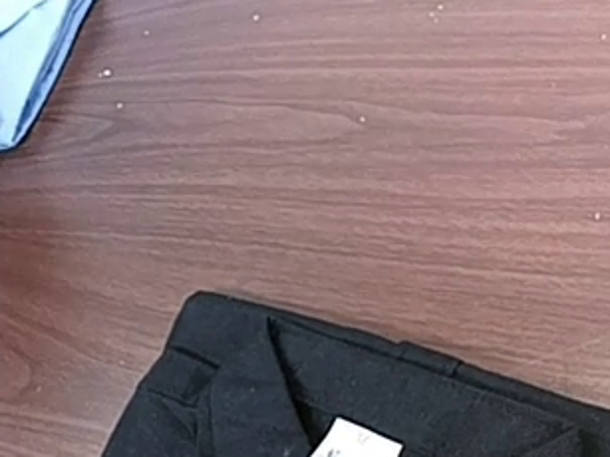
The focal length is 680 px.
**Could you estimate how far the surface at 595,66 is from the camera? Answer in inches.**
I'd estimate 13.5 in.

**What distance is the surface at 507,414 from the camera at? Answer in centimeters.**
That's 23.9 cm.

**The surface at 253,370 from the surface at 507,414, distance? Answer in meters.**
Estimated: 0.111 m.

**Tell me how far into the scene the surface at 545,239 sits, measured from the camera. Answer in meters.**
Close to 0.301 m.

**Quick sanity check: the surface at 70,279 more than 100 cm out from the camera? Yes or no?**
No

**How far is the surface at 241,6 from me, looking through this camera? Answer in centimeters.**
Roughly 50.6 cm from the viewpoint.

